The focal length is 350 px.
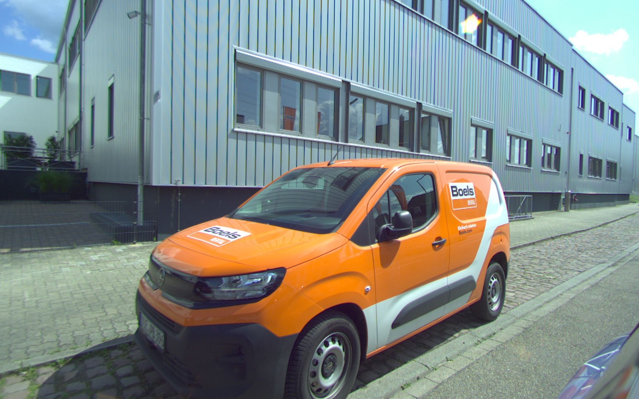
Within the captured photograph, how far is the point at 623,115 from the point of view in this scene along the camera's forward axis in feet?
114

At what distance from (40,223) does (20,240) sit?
2581 millimetres

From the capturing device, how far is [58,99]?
27.1 metres

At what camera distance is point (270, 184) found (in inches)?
151

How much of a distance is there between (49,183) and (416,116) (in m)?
14.3

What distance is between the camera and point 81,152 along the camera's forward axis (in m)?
15.9

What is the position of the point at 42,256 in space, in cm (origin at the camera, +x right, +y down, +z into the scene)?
(-461, 91, 580)

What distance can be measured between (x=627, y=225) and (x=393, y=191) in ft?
64.0

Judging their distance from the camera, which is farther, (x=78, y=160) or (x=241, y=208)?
(x=78, y=160)

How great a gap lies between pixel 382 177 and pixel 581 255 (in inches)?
327

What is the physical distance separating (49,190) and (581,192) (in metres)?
33.5

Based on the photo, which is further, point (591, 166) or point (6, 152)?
point (591, 166)

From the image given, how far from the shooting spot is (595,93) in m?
28.7

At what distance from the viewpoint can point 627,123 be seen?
130 ft

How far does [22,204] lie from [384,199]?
49.0ft

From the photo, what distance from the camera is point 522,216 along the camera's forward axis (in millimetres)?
16682

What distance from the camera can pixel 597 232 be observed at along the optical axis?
1347 centimetres

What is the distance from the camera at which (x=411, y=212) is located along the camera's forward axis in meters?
2.83

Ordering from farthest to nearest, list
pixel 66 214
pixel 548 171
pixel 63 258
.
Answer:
pixel 548 171 > pixel 66 214 > pixel 63 258

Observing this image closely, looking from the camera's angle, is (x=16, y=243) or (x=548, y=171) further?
(x=548, y=171)

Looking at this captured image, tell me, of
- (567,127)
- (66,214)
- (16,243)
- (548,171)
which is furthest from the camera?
(567,127)

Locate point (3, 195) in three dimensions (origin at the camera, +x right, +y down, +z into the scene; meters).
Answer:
(-12.50, -0.15, 13.71)

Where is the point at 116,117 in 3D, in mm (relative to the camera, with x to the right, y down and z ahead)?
(-5788, -2258, 9892)
